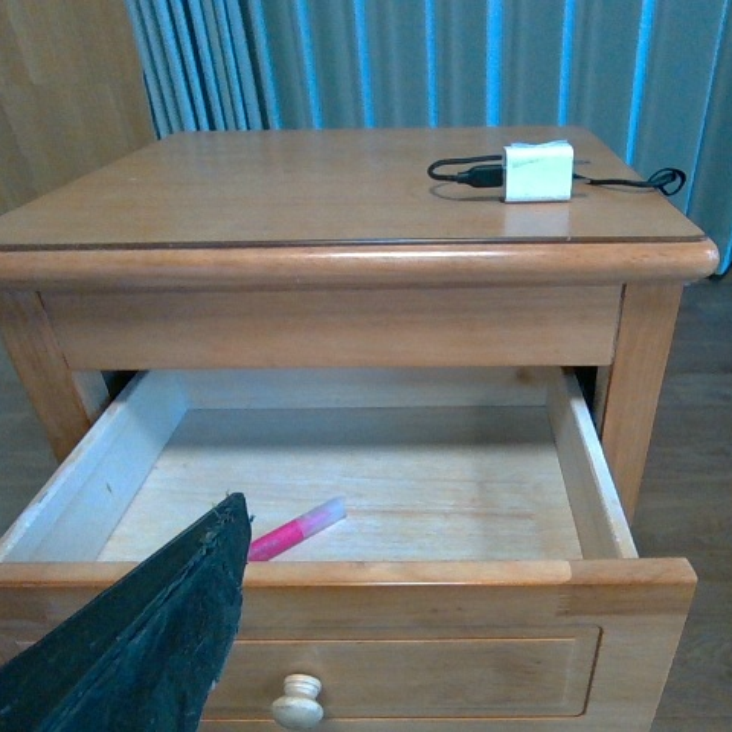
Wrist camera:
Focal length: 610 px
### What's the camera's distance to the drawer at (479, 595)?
270 mm

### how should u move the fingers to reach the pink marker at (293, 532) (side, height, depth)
110 mm to the left, 237 mm down, 233 mm forward

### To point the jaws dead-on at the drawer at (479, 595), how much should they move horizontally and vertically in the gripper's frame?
10 mm to the right, 151 mm down

